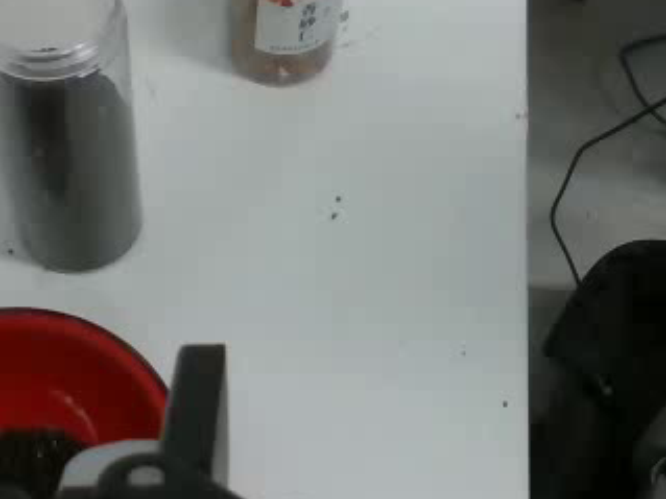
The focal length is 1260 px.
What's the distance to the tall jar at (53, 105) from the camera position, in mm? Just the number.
507
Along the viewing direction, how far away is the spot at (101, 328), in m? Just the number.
0.560
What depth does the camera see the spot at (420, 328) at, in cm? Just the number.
63.5
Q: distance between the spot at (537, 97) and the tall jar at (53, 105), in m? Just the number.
0.947
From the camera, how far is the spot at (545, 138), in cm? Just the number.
136.3
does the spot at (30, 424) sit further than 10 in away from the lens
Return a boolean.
true
